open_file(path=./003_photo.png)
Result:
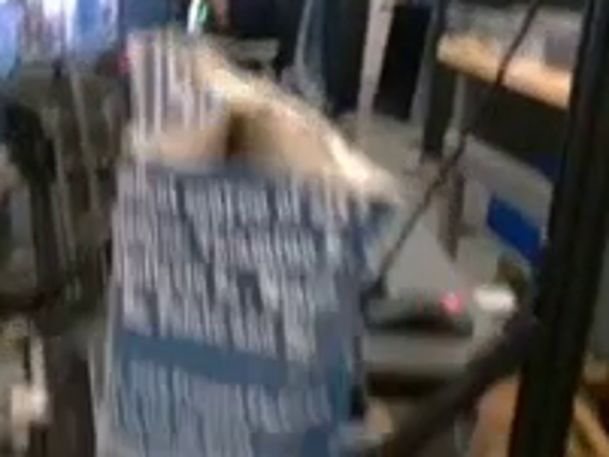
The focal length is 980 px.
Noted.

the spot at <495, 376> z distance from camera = 755 mm
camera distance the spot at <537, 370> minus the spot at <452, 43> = -2616 mm
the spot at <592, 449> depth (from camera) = 1373 mm
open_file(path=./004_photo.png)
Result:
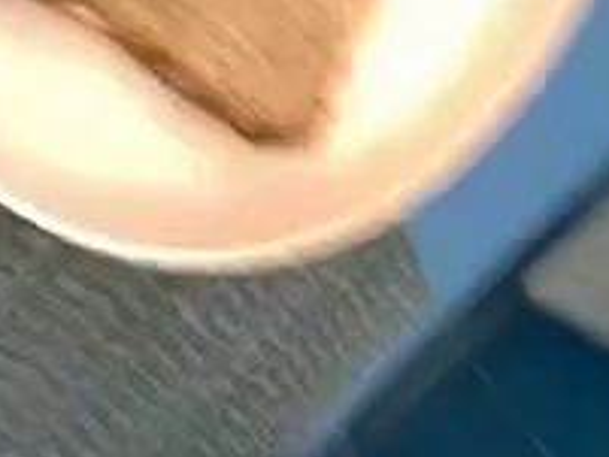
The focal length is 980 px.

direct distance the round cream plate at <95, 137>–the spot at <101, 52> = 15 mm
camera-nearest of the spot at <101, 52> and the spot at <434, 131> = the spot at <101, 52>
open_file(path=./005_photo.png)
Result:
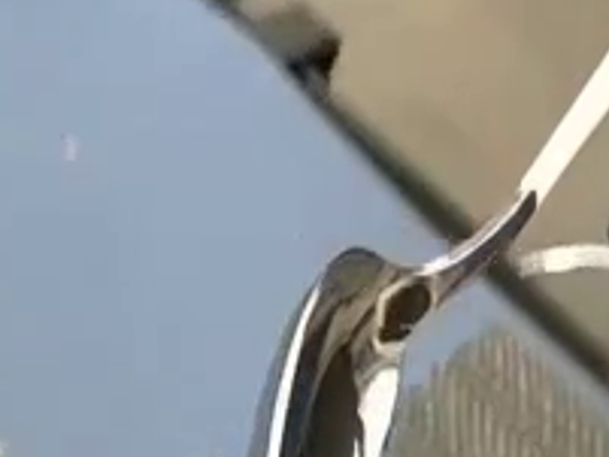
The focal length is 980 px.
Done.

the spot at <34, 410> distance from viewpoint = 299 mm
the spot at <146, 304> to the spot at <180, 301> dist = 12 mm
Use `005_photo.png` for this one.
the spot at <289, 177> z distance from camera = 380 mm
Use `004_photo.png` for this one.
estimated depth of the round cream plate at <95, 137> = 175 mm
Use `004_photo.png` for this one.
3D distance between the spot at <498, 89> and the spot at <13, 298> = 106 mm
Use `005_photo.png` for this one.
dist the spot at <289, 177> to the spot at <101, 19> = 108 mm
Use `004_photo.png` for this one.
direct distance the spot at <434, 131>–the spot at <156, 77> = 62 mm
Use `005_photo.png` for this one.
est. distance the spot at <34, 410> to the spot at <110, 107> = 134 mm
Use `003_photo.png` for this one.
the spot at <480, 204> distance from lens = 3318 mm
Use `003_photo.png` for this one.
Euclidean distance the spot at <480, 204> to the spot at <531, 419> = 2578 mm
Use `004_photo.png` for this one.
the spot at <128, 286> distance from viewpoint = 197 mm
